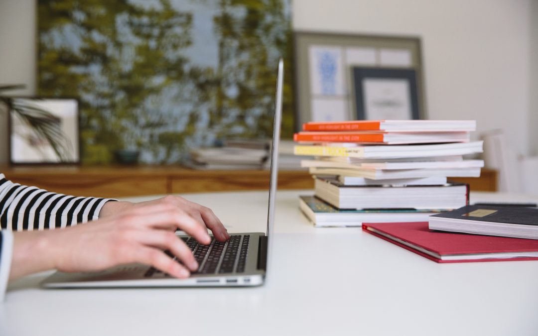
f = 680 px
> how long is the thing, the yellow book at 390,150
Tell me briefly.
Estimated 251 millimeters.
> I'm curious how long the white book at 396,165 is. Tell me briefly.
Best guess, 249 millimeters.
